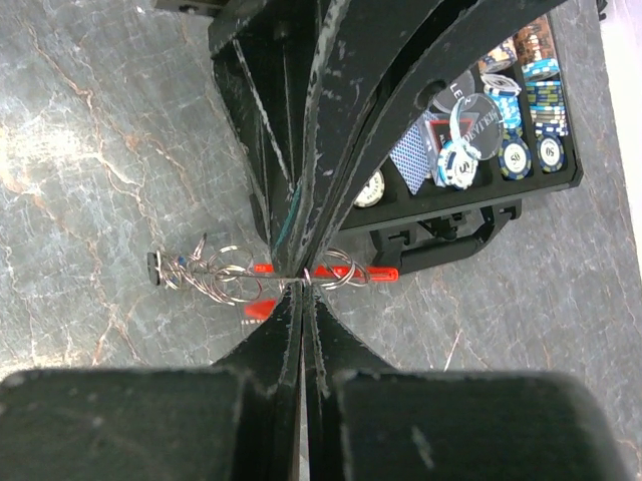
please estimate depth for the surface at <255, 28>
From the viewpoint of this photo, the surface at <255, 28> is 4.7 inches away.
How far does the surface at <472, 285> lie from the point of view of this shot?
The camera sees the surface at <472, 285> at a depth of 17.9 inches.
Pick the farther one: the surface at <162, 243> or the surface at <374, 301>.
Depth comparison of the surface at <162, 243> and the surface at <374, 301>: the farther is the surface at <374, 301>.
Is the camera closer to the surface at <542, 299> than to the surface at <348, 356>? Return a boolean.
False
